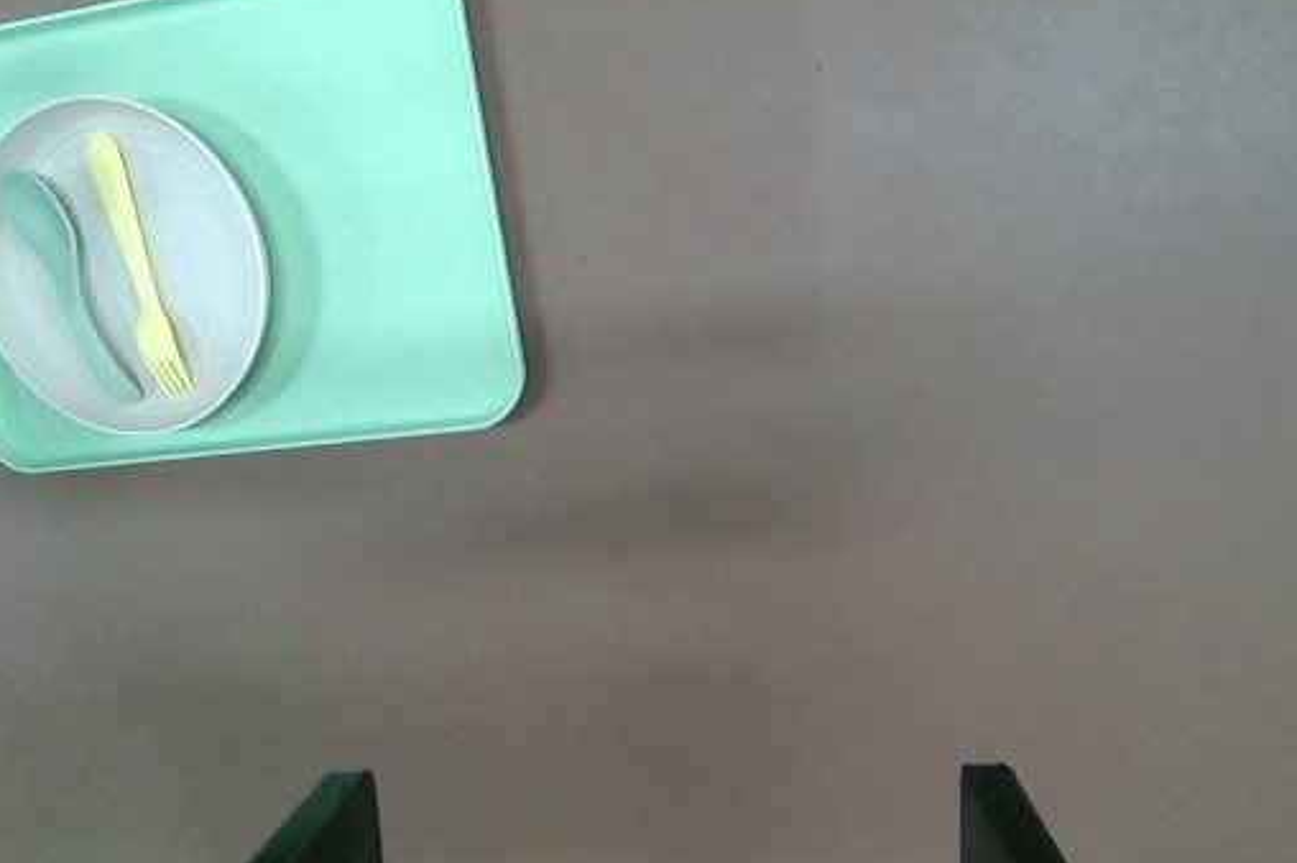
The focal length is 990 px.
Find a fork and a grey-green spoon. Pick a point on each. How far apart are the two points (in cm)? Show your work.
Fork: pixel (154, 335), depth ≈ 59.0 cm
Grey-green spoon: pixel (29, 202), depth ≈ 57.6 cm
Offset in the image plane ≈ 10.2 cm
Depth offset = 59.0 - 57.6 = 1.4 cm
Distance = √(offset in the image plane² + depth offset²) = √(10.2² + 1.4²) = 10.3 cm
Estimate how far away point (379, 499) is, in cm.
60.8
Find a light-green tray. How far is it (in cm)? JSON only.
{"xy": [325, 75], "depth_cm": 55.0}
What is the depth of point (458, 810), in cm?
64.9
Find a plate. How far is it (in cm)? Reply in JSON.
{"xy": [200, 225], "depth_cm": 58.1}
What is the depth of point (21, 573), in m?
0.670
